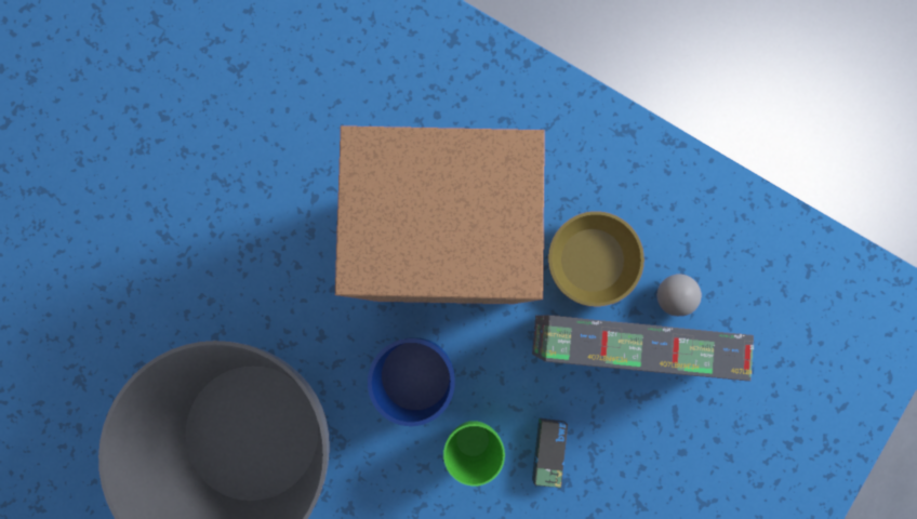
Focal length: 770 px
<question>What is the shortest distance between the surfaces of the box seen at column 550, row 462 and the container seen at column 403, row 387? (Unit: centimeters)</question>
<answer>~8.7cm</answer>
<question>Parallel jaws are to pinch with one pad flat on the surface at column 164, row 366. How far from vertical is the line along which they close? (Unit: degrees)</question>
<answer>~82 deg</answer>
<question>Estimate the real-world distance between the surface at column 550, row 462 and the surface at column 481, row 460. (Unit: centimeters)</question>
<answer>~6.4cm</answer>
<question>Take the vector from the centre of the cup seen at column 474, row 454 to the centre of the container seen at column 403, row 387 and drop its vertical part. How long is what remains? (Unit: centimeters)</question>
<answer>~8.1cm</answer>
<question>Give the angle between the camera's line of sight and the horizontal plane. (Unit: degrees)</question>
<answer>~86 deg</answer>
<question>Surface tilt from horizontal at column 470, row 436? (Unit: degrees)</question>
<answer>~0 deg</answer>
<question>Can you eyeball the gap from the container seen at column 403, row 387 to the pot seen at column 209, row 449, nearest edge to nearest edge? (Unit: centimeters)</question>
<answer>~4.1cm</answer>
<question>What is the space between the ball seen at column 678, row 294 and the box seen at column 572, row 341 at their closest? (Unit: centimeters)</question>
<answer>~1.1cm</answer>
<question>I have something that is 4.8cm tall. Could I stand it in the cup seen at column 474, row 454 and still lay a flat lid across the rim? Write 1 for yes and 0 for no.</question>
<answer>1</answer>
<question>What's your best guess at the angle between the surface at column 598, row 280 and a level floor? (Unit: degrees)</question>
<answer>~0 deg</answer>
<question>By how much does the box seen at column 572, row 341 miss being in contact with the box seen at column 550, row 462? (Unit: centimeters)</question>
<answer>~5.9cm</answer>
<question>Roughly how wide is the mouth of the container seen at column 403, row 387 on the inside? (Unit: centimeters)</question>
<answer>~6.8cm</answer>
